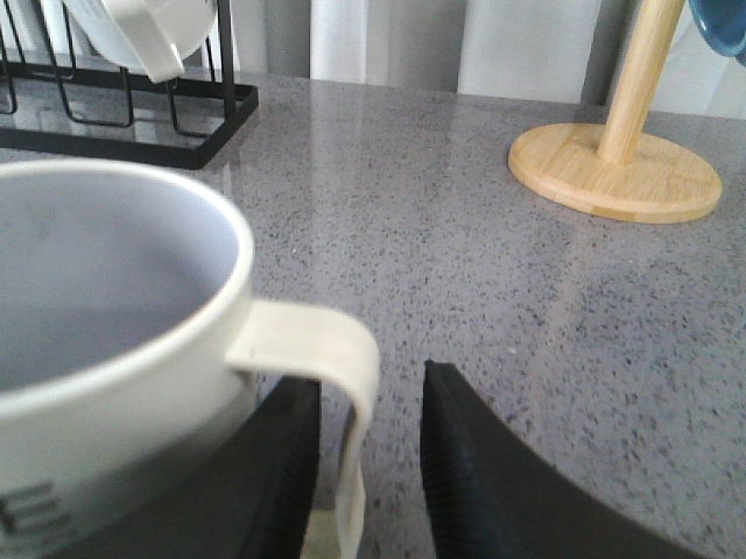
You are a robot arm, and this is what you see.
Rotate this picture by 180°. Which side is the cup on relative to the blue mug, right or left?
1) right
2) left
1)
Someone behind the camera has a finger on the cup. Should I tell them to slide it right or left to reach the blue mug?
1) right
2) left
1)
